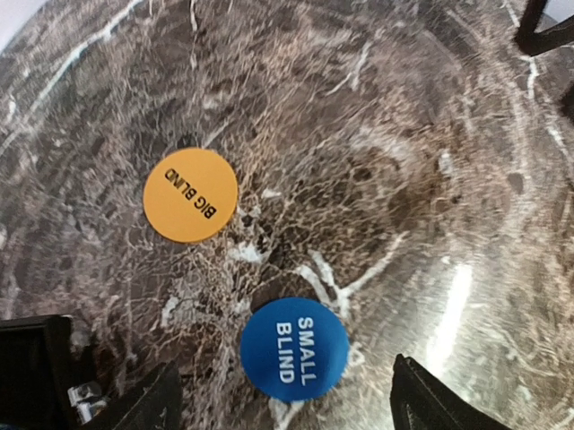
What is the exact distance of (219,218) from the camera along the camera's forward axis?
14.3 cm

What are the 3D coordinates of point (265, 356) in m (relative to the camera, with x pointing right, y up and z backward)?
(-0.006, -0.062, -0.126)

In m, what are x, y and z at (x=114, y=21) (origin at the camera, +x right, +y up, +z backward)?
(-0.134, 0.159, -0.191)

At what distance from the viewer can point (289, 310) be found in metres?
0.133

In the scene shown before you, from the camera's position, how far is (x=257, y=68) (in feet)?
0.566

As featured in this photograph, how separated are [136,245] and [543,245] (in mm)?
237

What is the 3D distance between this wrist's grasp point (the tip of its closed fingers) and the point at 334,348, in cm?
4.2

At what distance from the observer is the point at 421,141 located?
0.525ft

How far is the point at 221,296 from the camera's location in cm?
13.7

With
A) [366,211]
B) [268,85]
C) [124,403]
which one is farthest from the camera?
[268,85]

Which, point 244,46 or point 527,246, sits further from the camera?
point 244,46

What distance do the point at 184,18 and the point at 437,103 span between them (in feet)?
0.612

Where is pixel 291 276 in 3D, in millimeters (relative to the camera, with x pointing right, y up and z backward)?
(6, -28, -140)

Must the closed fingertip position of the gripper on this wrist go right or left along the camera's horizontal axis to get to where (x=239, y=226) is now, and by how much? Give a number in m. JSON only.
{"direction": "left", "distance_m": 0.021}

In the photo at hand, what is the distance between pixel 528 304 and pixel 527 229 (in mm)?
45

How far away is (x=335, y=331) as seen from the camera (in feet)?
0.425

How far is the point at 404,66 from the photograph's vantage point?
6.91 inches

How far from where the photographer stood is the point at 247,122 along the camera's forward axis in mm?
162

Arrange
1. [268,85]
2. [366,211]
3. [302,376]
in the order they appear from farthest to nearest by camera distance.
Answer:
[268,85] → [366,211] → [302,376]

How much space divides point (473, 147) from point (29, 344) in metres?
0.255

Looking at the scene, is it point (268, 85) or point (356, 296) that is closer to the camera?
point (356, 296)

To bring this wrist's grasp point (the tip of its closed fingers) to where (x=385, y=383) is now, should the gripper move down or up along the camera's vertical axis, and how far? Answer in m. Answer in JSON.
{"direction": "down", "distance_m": 0.026}

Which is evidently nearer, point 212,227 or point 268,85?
point 212,227

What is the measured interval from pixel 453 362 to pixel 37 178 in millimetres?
262

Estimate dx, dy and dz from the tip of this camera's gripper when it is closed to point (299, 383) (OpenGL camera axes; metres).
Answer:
(0.006, -0.020, -0.030)

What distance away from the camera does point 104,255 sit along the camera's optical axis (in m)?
0.141

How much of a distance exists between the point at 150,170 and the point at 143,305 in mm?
70
